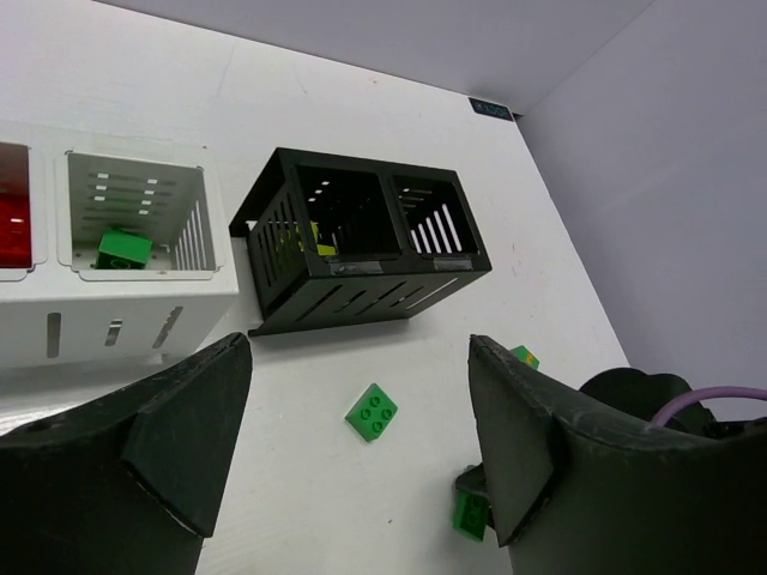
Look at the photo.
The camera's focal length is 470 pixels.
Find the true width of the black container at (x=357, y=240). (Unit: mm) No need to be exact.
208
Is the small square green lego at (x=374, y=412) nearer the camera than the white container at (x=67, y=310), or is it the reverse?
white container
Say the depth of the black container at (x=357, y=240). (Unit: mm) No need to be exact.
426
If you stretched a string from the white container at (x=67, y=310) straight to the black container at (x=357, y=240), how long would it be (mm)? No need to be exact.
240
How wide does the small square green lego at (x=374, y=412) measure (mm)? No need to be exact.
42
